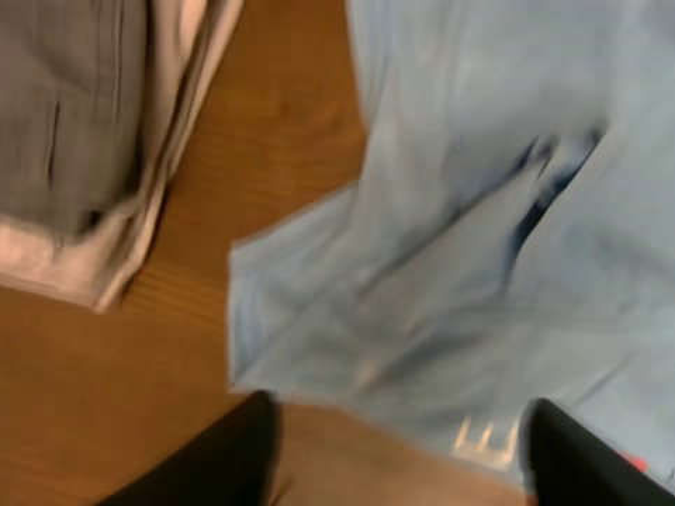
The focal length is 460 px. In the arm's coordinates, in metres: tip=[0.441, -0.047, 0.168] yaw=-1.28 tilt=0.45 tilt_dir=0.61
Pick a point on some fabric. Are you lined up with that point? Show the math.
Fabric: pixel (452, 297)
Where the gripper would land: (446, 303)
Offset right in the image ≈ 0.003 m
Offset up in the image ≈ 0.003 m
Image right, in the arm's axes = (cos(yaw), sin(yaw)) = (cos(-1.28), sin(-1.28)) = (0.287, -0.958)
Image up, in the arm's axes = (-sin(yaw), cos(yaw)) = (0.958, 0.287)
Move = offset right × image right + offset up × image up = 0.003 × (0.287, -0.958) + 0.003 × (0.958, 0.287) = (0.004, -0.002) m
Target = tip + move = (0.441, -0.047) + (0.004, -0.002) = (0.445, -0.049) m
Length of the move = √(0.004² + (-0.002)²) = 0.004 m
Lined up (within 0.02 m)? 0.004 < 0.02, so yes
